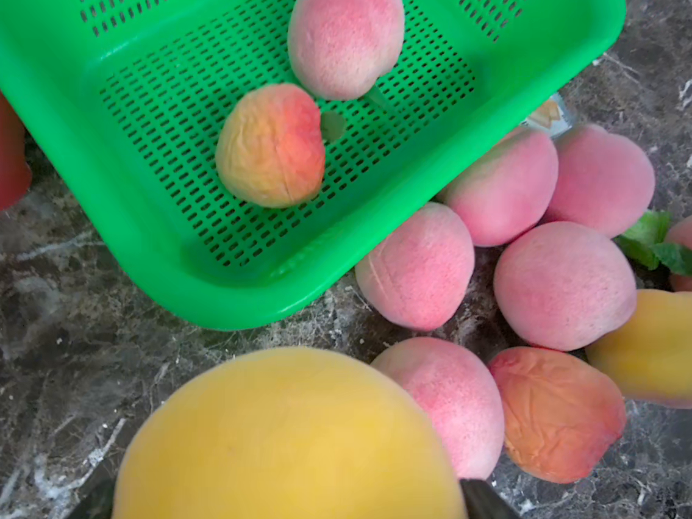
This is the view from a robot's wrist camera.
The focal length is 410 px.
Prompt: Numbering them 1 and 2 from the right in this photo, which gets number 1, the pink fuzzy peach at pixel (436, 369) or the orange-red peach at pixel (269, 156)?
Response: The pink fuzzy peach.

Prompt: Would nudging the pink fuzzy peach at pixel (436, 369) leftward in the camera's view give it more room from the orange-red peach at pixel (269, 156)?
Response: No.

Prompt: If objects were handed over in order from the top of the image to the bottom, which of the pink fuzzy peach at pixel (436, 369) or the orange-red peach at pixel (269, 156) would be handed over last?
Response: The pink fuzzy peach.

